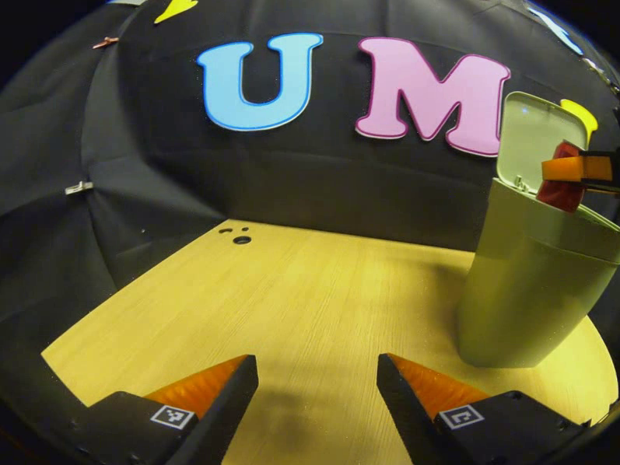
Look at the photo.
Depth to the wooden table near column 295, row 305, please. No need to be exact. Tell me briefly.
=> Looks like 0.45 meters.
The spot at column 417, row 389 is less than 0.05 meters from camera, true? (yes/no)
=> no
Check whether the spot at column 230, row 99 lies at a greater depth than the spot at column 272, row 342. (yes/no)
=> yes
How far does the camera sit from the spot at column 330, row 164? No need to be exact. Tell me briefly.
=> That's 0.59 meters.
